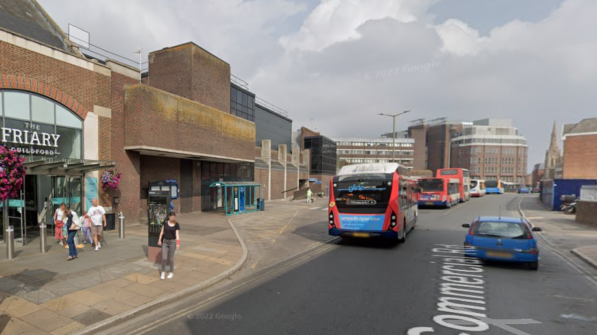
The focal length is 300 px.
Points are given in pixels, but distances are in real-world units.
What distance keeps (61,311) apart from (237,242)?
20.8 ft

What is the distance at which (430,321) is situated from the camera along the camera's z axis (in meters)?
4.77

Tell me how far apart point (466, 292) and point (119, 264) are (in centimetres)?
823

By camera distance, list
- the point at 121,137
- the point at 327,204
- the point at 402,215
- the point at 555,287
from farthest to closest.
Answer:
the point at 327,204
the point at 121,137
the point at 402,215
the point at 555,287

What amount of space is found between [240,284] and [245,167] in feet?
64.6

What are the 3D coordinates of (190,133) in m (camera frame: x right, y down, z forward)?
(-6.07, -1.88, 16.78)

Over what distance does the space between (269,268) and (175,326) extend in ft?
11.3

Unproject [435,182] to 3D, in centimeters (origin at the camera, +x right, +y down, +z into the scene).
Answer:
(1113, 125, 2431)

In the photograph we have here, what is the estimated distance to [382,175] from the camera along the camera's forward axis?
1038 centimetres

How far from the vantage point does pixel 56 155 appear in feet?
37.3

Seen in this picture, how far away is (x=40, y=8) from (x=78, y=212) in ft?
42.3

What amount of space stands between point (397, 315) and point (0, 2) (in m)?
19.8

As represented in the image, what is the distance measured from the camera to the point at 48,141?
36.4ft

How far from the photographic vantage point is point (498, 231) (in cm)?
787

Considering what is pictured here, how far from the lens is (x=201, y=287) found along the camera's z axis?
6402 millimetres

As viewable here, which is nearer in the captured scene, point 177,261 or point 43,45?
point 177,261

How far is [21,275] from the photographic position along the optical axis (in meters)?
6.76

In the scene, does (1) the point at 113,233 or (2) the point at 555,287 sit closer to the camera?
(2) the point at 555,287

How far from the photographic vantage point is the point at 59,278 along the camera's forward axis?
6582 mm

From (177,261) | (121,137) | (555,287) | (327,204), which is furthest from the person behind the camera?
(327,204)

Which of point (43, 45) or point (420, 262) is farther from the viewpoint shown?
point (43, 45)

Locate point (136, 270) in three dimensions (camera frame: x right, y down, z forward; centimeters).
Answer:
(-401, 254, 739)

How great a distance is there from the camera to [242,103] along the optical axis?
1173 inches
